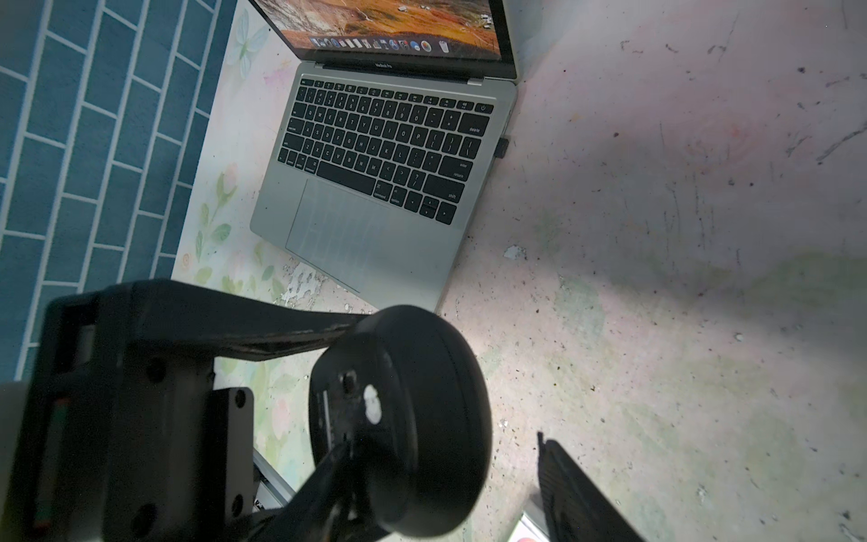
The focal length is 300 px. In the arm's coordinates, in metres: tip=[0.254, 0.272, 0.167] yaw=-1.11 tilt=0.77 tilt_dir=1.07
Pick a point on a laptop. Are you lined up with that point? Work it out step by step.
Laptop: pixel (404, 91)
Going straight down, the gripper lands at: (539, 381)
Offset right in the image: about -0.117 m
Offset up in the image: about 0.253 m
Image right, in the arm's axes = (cos(yaw), sin(yaw)) = (cos(-1.11), sin(-1.11)) = (0.445, -0.896)
Image up, in the arm's axes = (-sin(yaw), cos(yaw)) = (0.896, 0.445)
Move = offset right * image right + offset up * image up = -0.117 * (0.445, -0.896) + 0.253 * (0.896, 0.445) = (0.175, 0.217) m
Target = tip + move = (0.254, 0.272) + (0.175, 0.217) = (0.429, 0.489) m
Length of the move = sqrt(0.175^2 + 0.217^2) = 0.279 m
Lined up (within 0.02 m)? 0.279 >= 0.02, so no
